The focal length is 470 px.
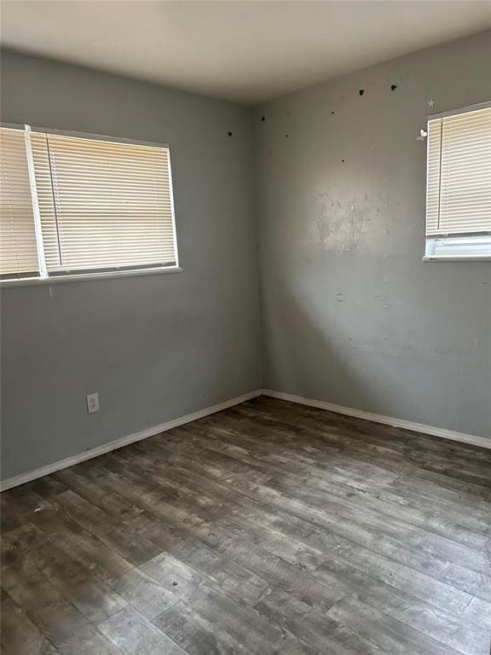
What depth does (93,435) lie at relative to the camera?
10.0ft

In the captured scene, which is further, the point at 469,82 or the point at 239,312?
the point at 239,312

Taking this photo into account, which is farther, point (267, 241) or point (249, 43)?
point (267, 241)

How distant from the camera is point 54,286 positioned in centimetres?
279

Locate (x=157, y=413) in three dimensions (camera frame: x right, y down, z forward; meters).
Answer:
(-0.64, 0.62, 3.40)

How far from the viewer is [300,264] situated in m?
3.72

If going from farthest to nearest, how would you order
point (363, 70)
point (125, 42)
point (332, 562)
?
point (363, 70) > point (125, 42) > point (332, 562)

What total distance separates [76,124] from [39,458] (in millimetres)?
2009

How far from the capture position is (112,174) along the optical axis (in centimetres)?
302

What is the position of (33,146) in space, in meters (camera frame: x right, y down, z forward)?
(-1.20, -1.02, 2.66)

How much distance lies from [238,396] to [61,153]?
227cm

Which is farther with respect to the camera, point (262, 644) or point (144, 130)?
point (144, 130)

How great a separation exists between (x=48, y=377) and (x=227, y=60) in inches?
85.4

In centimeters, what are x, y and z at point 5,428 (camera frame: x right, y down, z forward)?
(-135, 57, 265)

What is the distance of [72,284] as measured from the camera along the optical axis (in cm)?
287

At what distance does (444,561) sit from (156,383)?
213 cm

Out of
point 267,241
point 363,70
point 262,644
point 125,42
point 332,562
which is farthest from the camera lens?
point 267,241

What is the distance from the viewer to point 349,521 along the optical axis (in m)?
2.22

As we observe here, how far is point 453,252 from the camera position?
2904 millimetres

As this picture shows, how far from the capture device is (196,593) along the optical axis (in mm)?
1806

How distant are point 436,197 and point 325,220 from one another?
0.84m

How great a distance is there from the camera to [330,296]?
3572mm

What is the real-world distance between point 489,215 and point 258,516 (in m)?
2.11
